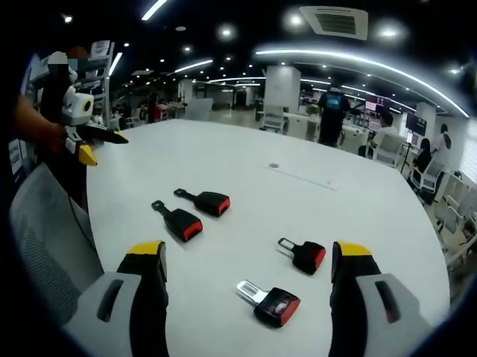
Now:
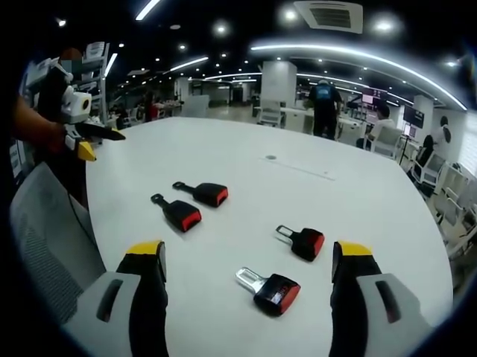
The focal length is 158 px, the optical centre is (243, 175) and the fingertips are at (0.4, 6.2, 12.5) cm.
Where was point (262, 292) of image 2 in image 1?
[262, 305]
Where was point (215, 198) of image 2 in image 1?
[217, 208]
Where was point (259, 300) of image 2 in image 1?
[259, 313]
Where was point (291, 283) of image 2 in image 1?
[291, 297]
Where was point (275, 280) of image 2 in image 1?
[275, 294]
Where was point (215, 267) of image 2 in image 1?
[216, 278]
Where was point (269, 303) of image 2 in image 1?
[269, 315]
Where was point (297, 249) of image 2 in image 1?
[298, 262]
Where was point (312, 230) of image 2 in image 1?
[314, 244]
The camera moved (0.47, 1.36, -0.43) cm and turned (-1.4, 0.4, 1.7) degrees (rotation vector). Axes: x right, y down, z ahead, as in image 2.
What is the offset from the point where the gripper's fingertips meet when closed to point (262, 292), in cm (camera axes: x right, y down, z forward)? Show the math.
In image 1: (262, 305)
Lens distortion: too large to triangulate
Depth by eye: about 15.1 cm
Right of the camera: about 2.2 cm
Down from the camera: about 14.1 cm
Offset = (right, down, depth) - fingertips = (2.2, 14.1, 15.1) - (0.4, 6.2, 12.5) = (1.8, 7.9, 2.6) cm
If I closed now, would that point be between the fingertips? no
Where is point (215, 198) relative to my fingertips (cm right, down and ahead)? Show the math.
In image 1: (217, 208)
Lens distortion: small
Without the rotation = (217, 208) rotated by (1.4, -0.4, -1.7) degrees = (217, 205)
Disparity in y = 205 - 198 = 7 px, too small to triangulate
Depth by eye: about 33.4 cm
Right of the camera: about -6.0 cm
Down from the camera: about 5.0 cm
Offset = (right, down, depth) - fingertips = (-6.0, 5.0, 33.4) - (0.4, 6.2, 12.5) = (-6.4, -1.2, 20.9) cm
If I closed now, would that point be between the fingertips? no
